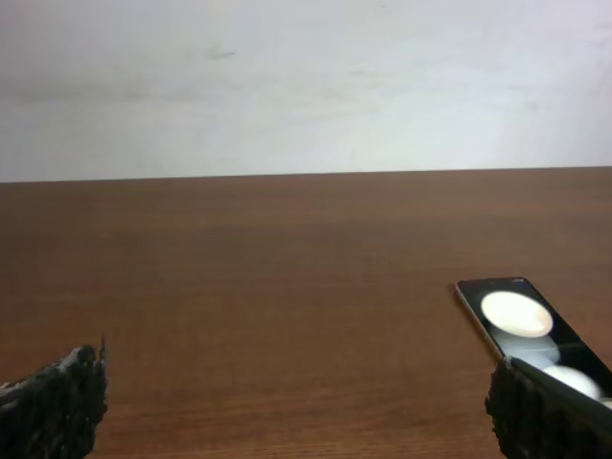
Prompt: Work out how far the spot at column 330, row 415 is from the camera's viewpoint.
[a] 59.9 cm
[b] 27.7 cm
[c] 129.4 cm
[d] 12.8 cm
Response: [b] 27.7 cm

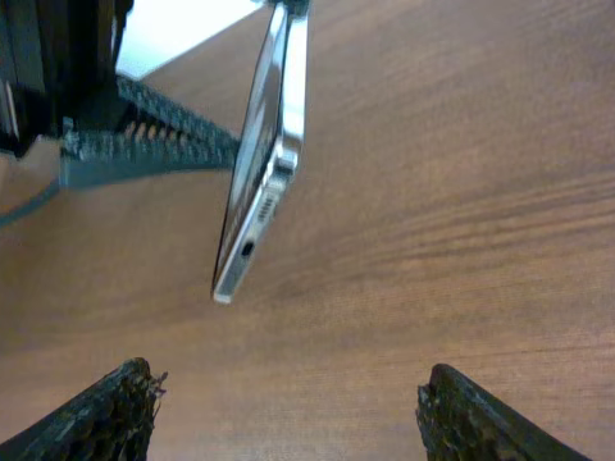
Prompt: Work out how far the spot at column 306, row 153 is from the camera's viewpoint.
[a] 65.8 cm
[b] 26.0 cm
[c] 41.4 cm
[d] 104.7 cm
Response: [c] 41.4 cm

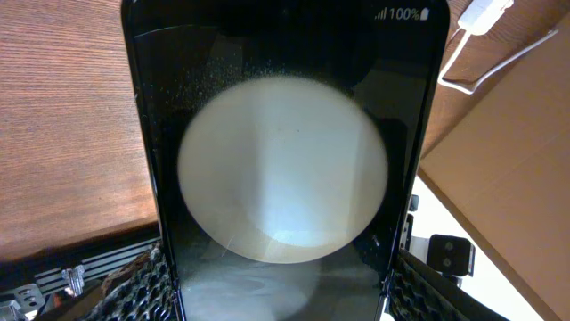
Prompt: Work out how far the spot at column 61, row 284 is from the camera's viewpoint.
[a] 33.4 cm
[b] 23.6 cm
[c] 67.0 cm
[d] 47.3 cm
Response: [a] 33.4 cm

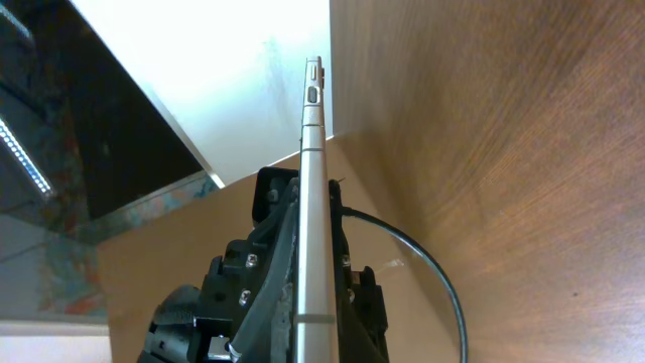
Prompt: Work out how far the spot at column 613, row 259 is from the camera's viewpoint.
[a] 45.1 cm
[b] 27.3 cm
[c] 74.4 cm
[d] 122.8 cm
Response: [b] 27.3 cm

